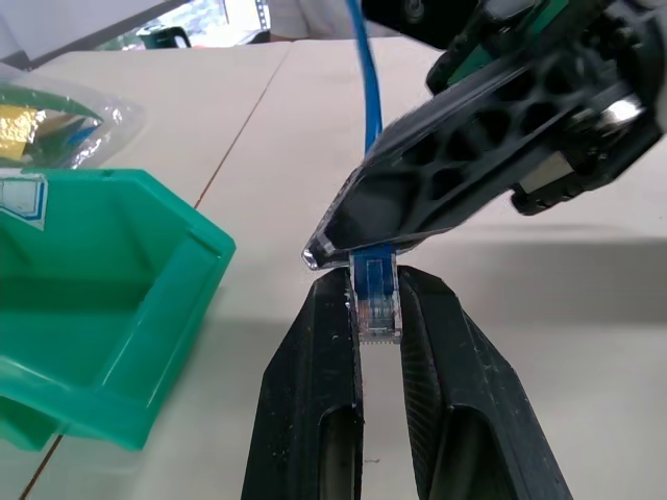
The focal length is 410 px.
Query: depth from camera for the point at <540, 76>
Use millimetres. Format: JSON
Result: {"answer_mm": 89}
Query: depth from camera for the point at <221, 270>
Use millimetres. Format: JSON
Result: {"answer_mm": 218}
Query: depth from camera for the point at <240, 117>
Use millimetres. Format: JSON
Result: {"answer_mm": 400}
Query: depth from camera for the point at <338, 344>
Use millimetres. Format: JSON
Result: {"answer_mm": 68}
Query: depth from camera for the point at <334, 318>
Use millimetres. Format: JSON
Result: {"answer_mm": 74}
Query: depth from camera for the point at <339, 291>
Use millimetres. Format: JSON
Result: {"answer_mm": 83}
